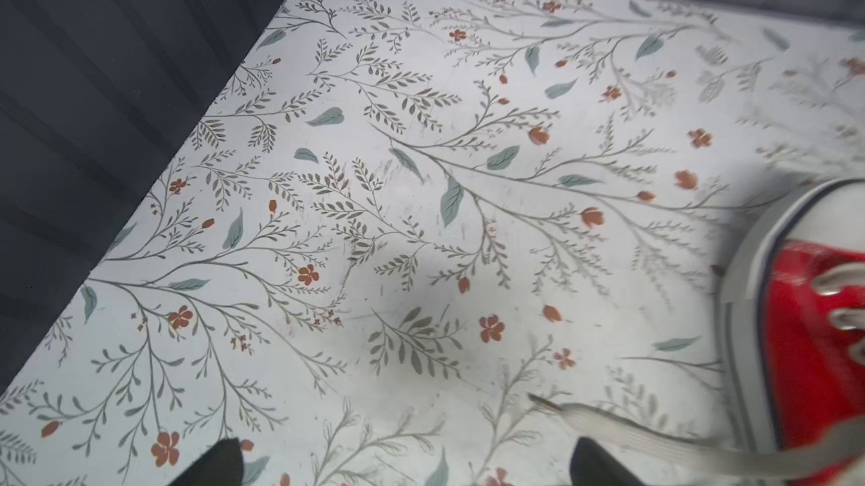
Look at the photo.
**Question:** How far must I push the gripper forward so the fingertips line up with the red shoe near x=805, y=285? Roughly is fine.
**Answer:** Around 9 cm forward.

**Question:** which way to nudge the arm for the red shoe near x=805, y=285, left or right
**Answer:** Right!

